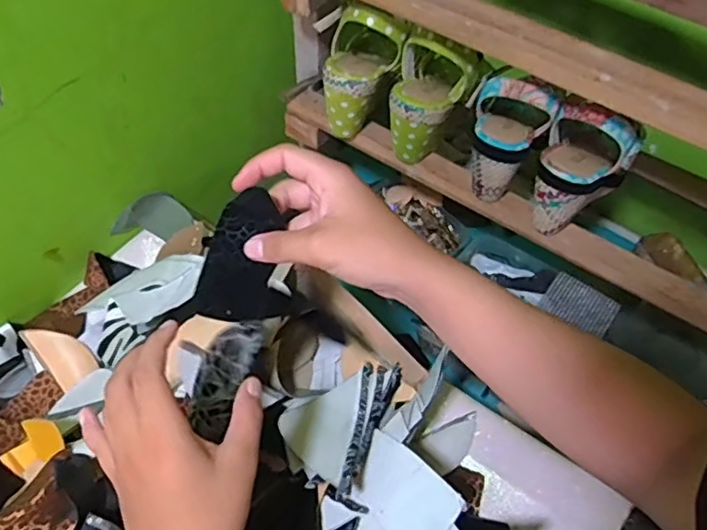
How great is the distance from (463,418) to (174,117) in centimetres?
46.7

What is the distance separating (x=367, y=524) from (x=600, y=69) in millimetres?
411

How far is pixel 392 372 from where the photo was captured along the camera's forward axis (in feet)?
1.807

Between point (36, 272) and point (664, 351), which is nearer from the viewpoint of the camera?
point (36, 272)

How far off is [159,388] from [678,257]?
2.727 feet

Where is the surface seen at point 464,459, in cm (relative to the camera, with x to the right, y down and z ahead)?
(11.3, 19.9, 61.6)

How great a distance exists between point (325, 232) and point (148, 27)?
380mm

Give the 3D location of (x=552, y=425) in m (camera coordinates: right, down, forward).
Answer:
(0.125, 0.101, 0.379)

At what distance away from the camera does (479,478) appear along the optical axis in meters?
0.609

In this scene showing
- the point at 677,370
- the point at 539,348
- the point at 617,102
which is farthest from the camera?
the point at 677,370

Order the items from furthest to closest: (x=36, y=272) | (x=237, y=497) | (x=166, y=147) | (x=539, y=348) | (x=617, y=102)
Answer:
(x=166, y=147) → (x=36, y=272) → (x=617, y=102) → (x=539, y=348) → (x=237, y=497)

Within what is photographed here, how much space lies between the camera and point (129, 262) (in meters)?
0.721

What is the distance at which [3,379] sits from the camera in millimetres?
590

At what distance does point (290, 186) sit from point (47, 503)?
307 mm

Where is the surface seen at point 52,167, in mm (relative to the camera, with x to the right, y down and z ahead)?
(-293, -95, 586)

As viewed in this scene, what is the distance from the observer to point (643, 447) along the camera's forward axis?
0.351m

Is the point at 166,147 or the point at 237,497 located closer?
the point at 237,497

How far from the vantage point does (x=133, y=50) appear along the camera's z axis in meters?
0.597

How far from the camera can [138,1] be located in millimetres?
574

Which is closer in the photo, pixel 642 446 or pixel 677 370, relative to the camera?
pixel 642 446

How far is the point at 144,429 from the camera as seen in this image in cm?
32.6

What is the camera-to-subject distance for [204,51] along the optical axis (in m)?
0.687

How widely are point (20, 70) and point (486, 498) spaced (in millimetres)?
578
